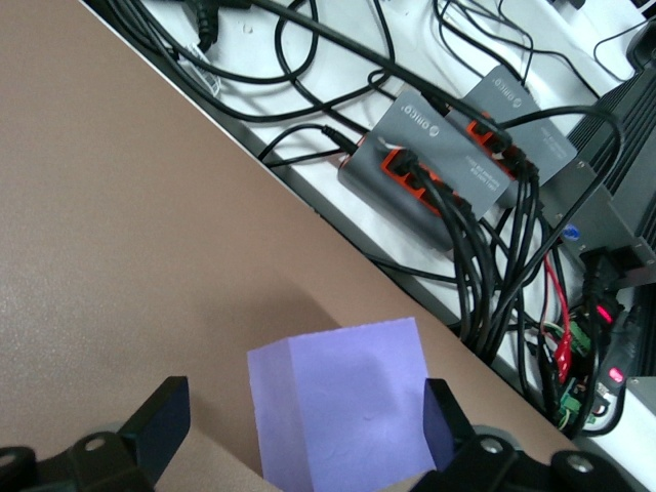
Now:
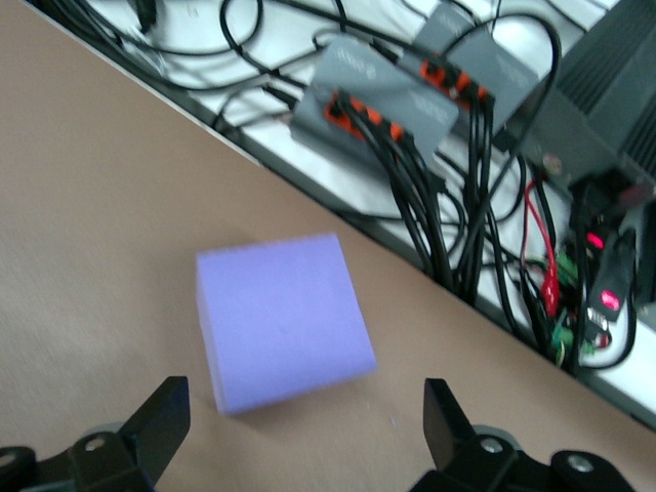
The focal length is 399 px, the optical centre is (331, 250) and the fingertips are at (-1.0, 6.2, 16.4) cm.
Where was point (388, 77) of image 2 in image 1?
[450, 138]
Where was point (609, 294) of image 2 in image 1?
[616, 369]
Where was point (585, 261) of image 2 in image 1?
[598, 335]
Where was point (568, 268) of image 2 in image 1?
[577, 336]
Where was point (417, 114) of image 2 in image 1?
[471, 179]
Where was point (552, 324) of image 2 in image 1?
[562, 391]
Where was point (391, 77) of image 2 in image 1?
[452, 139]
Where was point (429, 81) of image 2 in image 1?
[475, 140]
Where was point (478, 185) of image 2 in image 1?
[517, 256]
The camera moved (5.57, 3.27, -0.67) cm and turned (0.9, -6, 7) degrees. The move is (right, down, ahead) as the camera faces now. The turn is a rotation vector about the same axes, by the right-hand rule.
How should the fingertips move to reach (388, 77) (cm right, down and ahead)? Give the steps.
In image 1: (450, 138)
Lens distortion: small
Without the rotation = (450, 138) rotated by (-0.9, 6, -7) degrees = (481, 124)
Disparity in x = 481 − 388 = 93 px
Pixels from centre = 481 − 331 = 150 px
Depth = (focal length × move right − pixels from centre × move ahead) / disparity = (399 × 5.57 − 150 × (-0.67)) / 93 = (2222.43 − (-100.5)) / 93 = 2322.93 / 93 = 25.0 cm
Right of the camera = (x − centre x) × depth / focal length = (388 − 331) × 25.0 / 399 = 3.6 cm
Down from the camera = (y − centre y) × depth / focal length = (77 − 250) × 25.0 / 399 = -10.8 cm
Offset = (right, down, depth) − fingertips = (3.6, -10.8, 25.0) − (-1.0, 6.2, 16.4) = (4.6, -17.0, 8.6) cm
Would the fingertips close on that exact spot? no
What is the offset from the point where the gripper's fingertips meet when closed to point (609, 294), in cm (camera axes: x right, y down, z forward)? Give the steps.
In image 1: (616, 369)
Lens distortion: small
Without the rotation = (616, 369) rotated by (-0.9, 6, -7) degrees = (700, 345)
Disparity in x = 700 − 609 = 91 px
Pixels from centre = 700 − 331 = 369 px
Depth = (focal length × move right − pixels from centre × move ahead) / disparity = (399 × 5.57 − 369 × (-0.67)) / 91 = (2222.43 − (-247.23)) / 91 = 2469.66 / 91 = 27.1 cm
Right of the camera ≈ 19.1 cm
Down from the camera ≈ 3.1 cm
Offset = (right, down, depth) − fingertips = (19.1, 3.1, 27.1) − (-1.0, 6.2, 16.4) = (20.1, -3.1, 10.7) cm
Would the fingertips close on that exact spot? no
